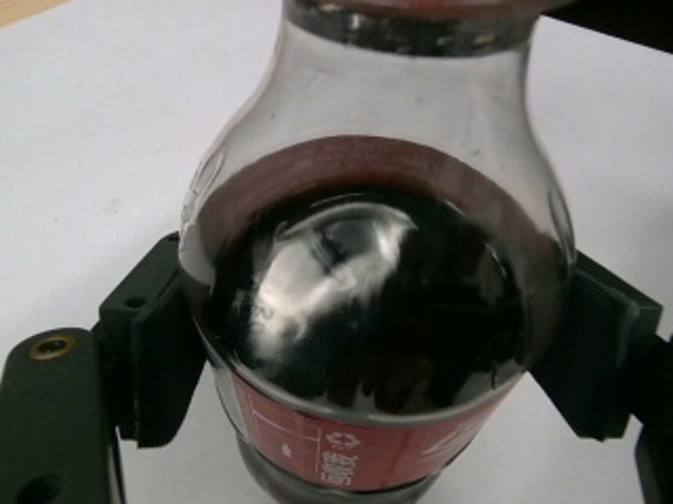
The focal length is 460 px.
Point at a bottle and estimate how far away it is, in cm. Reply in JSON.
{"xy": [377, 248], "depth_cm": 6.7}
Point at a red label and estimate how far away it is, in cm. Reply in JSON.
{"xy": [343, 456], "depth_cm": 7.9}
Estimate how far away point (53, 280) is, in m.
0.21
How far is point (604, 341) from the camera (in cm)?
7.8
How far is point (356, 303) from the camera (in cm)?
6.7
